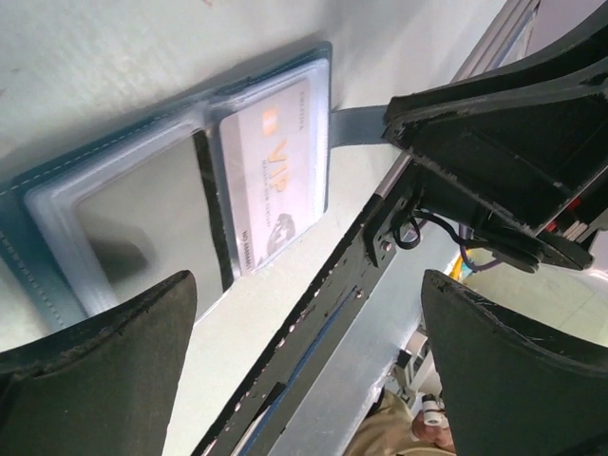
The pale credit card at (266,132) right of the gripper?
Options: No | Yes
No
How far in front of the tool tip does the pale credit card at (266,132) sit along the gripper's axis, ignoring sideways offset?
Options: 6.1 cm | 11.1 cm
6.1 cm
